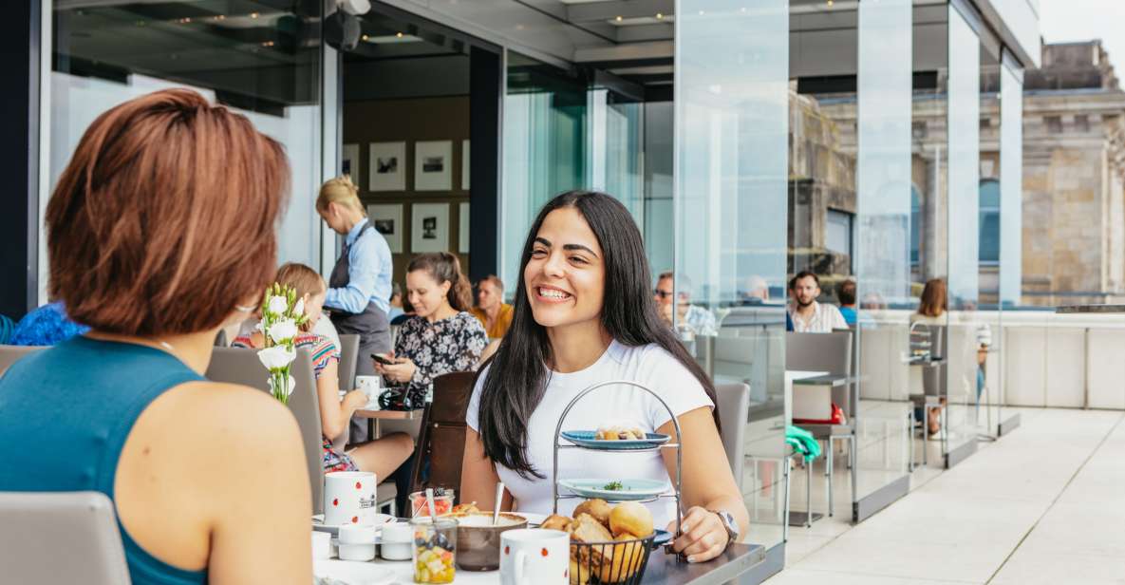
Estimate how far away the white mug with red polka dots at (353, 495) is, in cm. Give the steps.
Endpoints: (349, 471), (349, 524)
Actual size ≈ 8.7 cm
Size in the image = 524 - 471 = 53 px
Focal length ≈ 1270 px
Distance from the camera = focal length × actual size / size in the image = 1270 × 8.7 / 53 = 208.5 cm
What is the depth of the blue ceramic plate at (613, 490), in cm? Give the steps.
Endpoints: (559, 490), (670, 490)
Actual size ≈ 16.6 cm
Size in the image = 670 - 559 = 111 px
Distance from the camera = focal length × actual size / size in the image = 1270 × 16.6 / 111 = 189.9 cm
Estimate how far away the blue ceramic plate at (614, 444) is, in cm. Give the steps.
Endpoints: (559, 438), (668, 442)
Actual size ≈ 16.4 cm
Size in the image = √((668 - 559)² + (442 - 438)²) = 109 px
Distance from the camera = focal length × actual size / size in the image = 1270 × 16.4 / 109 = 191.1 cm
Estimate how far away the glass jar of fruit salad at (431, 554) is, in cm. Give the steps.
Endpoints: (435, 517), (434, 584)
Actual size ≈ 8.7 cm
Size in the image = √((435 - 434)² + (584 - 517)²) = 67 px
Distance from the camera = focal length × actual size / size in the image = 1270 × 8.7 / 67 = 164.9 cm
